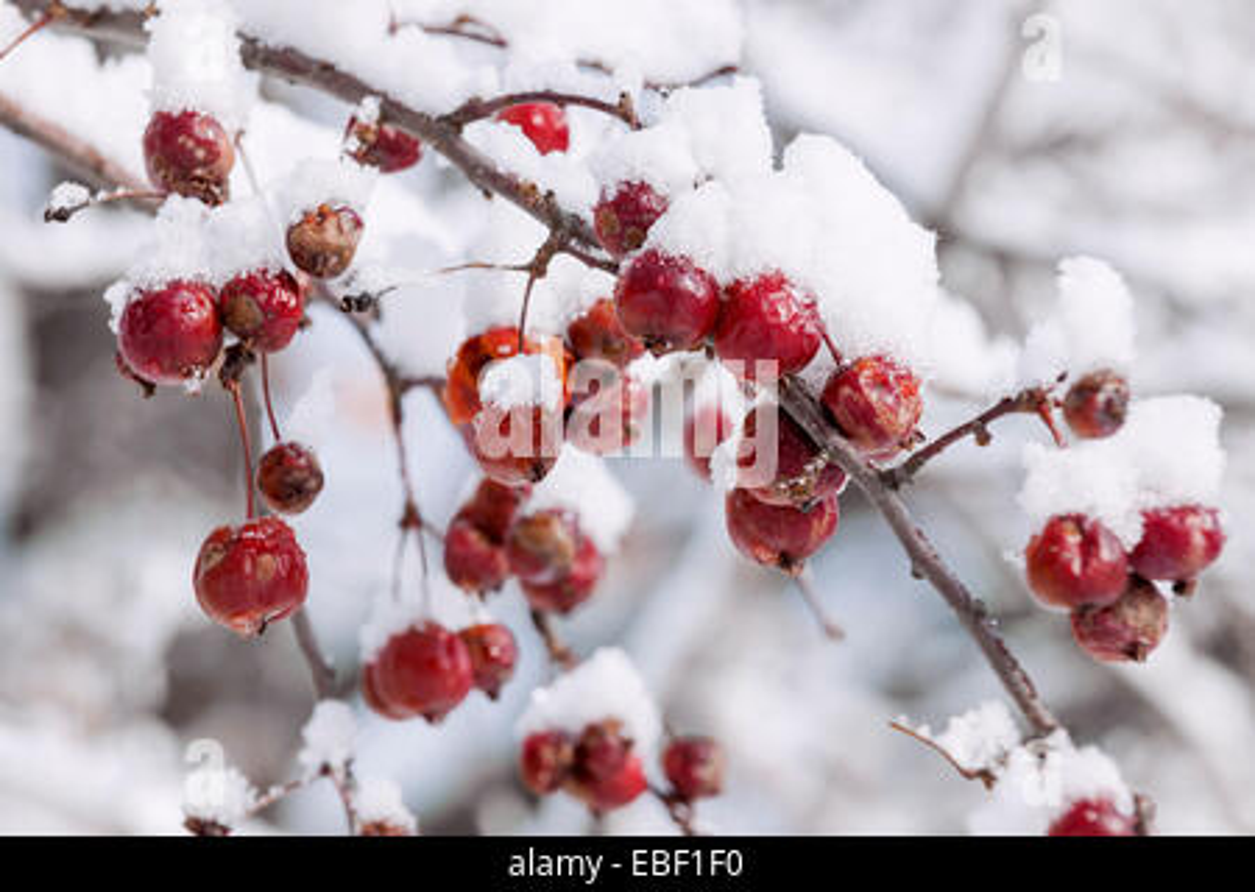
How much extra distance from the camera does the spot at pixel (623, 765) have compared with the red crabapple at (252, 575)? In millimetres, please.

72mm

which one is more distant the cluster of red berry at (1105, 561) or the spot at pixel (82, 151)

the spot at pixel (82, 151)

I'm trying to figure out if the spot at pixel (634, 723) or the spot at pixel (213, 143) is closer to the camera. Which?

the spot at pixel (213, 143)

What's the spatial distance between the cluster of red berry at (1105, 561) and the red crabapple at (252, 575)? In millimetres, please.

112mm

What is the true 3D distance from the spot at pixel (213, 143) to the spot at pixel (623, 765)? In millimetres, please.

130mm

